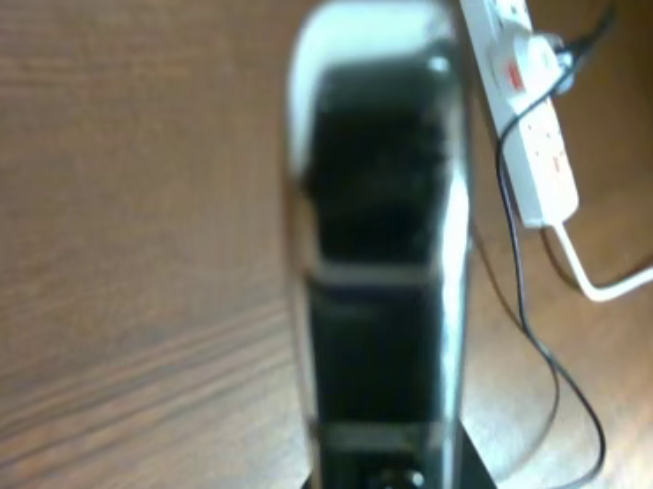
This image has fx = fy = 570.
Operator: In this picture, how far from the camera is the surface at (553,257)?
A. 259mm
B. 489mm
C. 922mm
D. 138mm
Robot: B. 489mm
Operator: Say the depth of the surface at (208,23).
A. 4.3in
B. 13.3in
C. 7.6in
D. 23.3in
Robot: B. 13.3in
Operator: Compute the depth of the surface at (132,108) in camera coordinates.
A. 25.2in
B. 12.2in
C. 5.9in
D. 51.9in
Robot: B. 12.2in
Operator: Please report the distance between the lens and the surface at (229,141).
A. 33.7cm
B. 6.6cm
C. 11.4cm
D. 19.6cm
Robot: A. 33.7cm
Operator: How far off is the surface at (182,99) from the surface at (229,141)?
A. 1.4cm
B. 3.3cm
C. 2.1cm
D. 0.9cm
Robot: B. 3.3cm
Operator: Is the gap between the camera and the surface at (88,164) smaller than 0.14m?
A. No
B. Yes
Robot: A. No
